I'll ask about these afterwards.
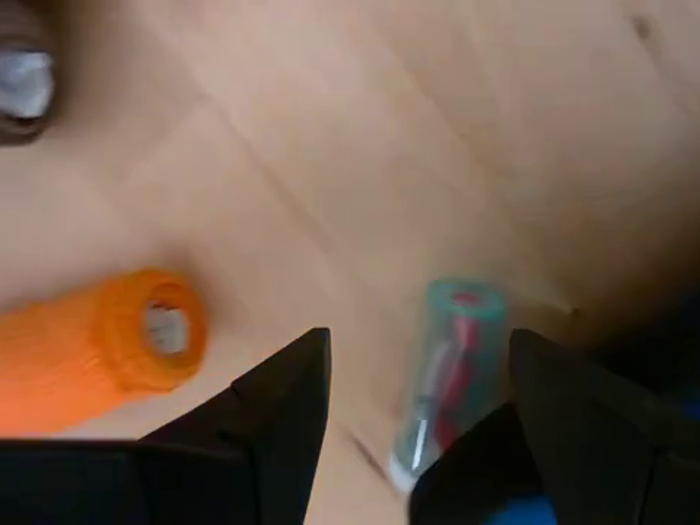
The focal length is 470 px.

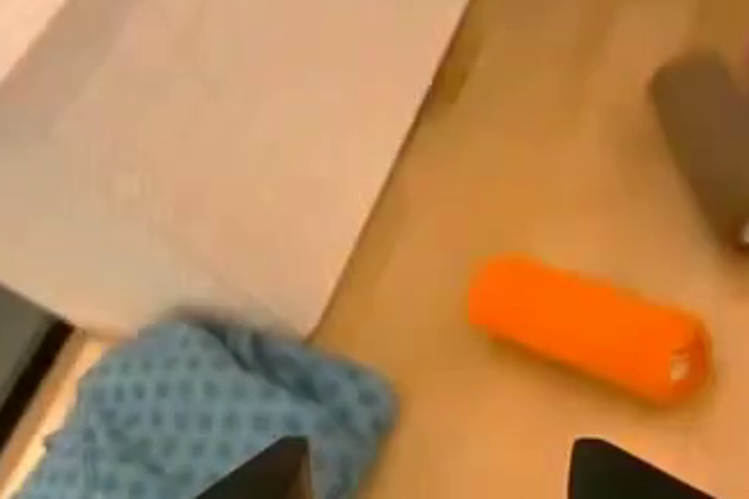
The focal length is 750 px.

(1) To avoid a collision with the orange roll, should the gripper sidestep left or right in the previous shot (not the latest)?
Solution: Right
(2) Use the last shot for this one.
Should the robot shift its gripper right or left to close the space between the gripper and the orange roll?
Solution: Right
